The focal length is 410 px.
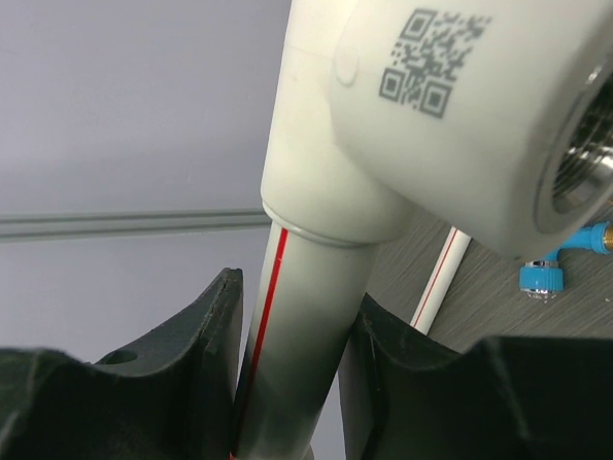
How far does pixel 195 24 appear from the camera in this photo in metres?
0.482

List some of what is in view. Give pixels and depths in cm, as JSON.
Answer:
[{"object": "red-striped pipe", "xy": [303, 286], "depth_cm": 9.3}, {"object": "tee", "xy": [432, 102], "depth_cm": 5.6}]

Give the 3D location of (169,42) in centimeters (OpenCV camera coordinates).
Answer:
(-16.7, -22.9, 48.6)

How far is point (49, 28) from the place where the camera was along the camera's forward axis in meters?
0.423

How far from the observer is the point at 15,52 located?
0.428 m

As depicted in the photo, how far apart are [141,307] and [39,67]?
337 millimetres

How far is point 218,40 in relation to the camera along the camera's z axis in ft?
1.673

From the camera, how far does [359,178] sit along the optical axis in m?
0.077

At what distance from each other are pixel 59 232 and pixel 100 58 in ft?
0.908

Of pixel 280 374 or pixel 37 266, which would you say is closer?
pixel 280 374

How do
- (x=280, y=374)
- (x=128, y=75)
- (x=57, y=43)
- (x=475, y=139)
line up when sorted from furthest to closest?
1. (x=128, y=75)
2. (x=57, y=43)
3. (x=280, y=374)
4. (x=475, y=139)

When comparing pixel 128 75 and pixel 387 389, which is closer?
pixel 387 389

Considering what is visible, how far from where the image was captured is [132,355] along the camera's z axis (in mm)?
74

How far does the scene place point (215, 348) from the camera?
0.088m

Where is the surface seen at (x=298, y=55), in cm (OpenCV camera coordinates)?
(-0.2, -3.2, 7.4)

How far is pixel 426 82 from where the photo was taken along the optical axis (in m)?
0.056

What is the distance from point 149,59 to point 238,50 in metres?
0.114

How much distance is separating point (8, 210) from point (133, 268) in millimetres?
188
